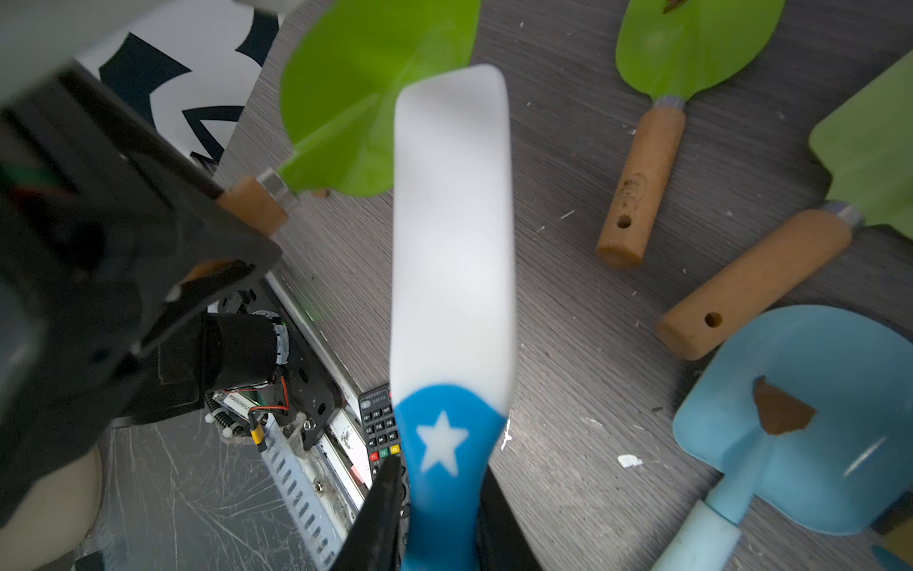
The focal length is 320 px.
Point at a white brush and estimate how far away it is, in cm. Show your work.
Location: (452, 222)
Edges: (391, 317), (515, 317)
Size in pixels = 515 - 391 = 124 px
True size ≈ 3.3 cm
Distance = focal length × true size / size in pixels = 320 × 3.3 / 124 = 8.5 cm
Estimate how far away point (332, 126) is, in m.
0.136
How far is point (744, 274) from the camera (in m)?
0.141
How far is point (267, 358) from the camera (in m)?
0.294
